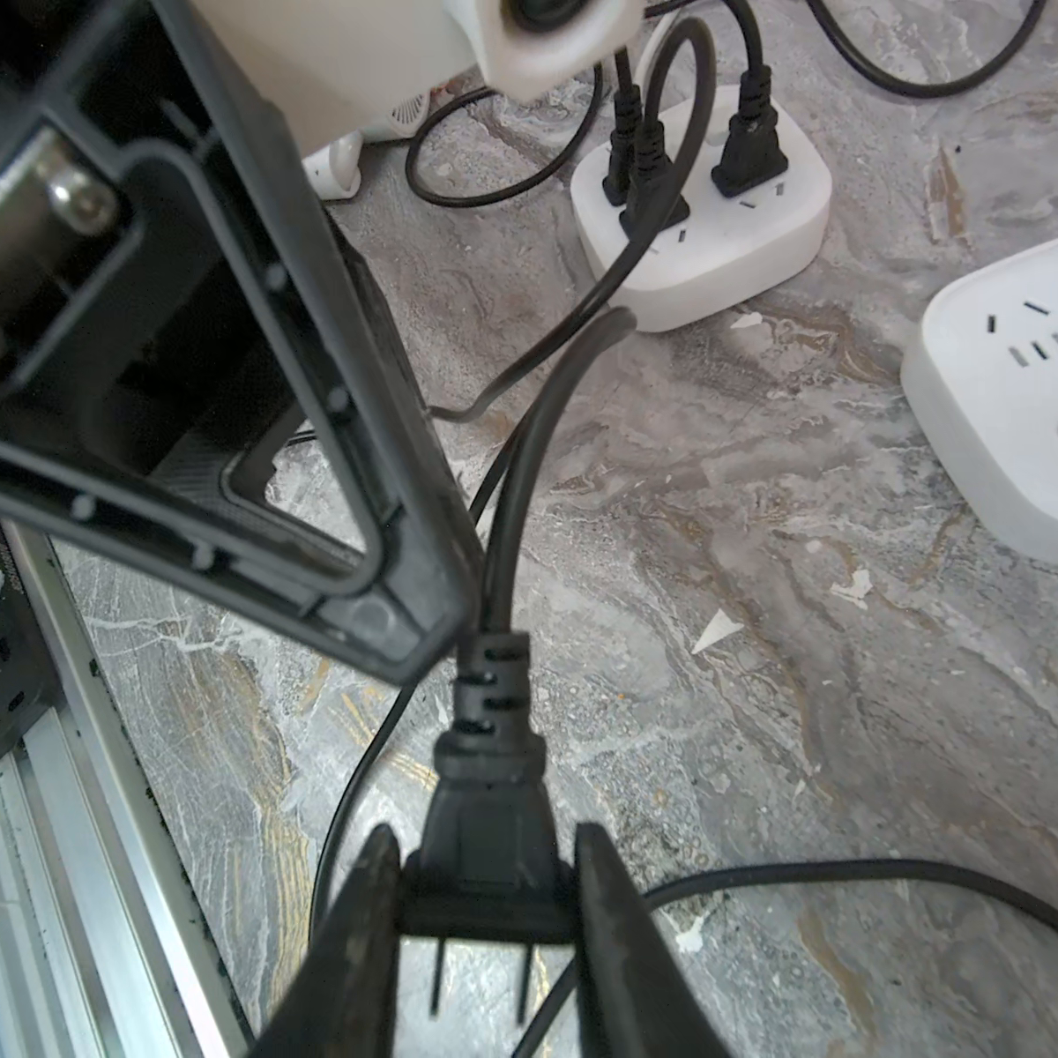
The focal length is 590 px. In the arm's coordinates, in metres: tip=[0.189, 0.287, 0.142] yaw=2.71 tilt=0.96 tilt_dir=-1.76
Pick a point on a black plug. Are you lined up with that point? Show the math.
Black plug: at (752, 160)
Going straight down, the gripper lands at: (496, 858)
Offset right in the image ≈ 0.084 m
Offset up in the image ≈ 0.237 m
Image right, in the arm's axes = (cos(yaw), sin(yaw)) = (cos(2.71), sin(2.71)) = (-0.908, 0.418)
Image up, in the arm's axes = (-sin(yaw), cos(yaw)) = (-0.418, -0.908)
Move = offset right × image right + offset up × image up = 0.084 × (-0.908, 0.418) + 0.237 × (-0.418, -0.908) = (-0.175, -0.180) m
New position = tip + move = (0.189, 0.287) + (-0.175, -0.180) = (0.014, 0.107) m
Length of the move = √((-0.175)² + (-0.180)²) = 0.251 m
Lined up (within 0.02 m)? 0.251 ≥ 0.02, so no
